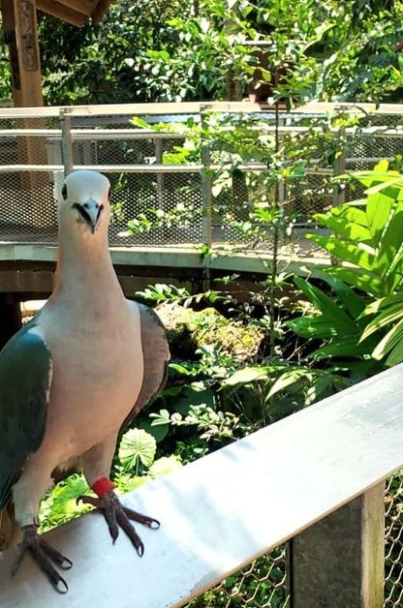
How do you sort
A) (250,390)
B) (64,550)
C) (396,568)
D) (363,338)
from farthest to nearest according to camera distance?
(250,390)
(363,338)
(396,568)
(64,550)

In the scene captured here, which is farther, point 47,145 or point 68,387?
point 47,145

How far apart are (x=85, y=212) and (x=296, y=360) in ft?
13.4

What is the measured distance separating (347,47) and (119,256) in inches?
122

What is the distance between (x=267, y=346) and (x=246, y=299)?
1293 mm

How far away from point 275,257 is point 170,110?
1.91 metres

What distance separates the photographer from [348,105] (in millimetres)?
4995

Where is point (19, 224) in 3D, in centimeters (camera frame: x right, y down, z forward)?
(-163, -71, 827)

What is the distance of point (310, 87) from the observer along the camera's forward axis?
4743 millimetres

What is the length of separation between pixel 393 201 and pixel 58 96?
10476 mm

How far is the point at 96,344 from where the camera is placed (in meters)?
1.30

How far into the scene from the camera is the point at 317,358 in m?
4.26

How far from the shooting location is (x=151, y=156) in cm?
816

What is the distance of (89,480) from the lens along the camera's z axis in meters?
1.49

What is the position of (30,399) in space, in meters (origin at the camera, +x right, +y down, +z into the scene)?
(-0.24, 0.14, 1.28)

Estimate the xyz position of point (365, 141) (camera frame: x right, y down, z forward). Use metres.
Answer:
(1.08, -1.06, 5.88)

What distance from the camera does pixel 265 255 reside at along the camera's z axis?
21.5 feet

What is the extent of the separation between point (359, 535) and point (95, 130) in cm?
700

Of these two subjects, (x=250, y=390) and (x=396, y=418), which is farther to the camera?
(x=250, y=390)

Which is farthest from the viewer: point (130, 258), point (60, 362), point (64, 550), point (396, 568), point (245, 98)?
point (245, 98)

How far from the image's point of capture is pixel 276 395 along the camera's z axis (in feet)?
15.6

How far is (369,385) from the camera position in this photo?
3.39 feet

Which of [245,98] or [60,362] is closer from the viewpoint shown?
[60,362]
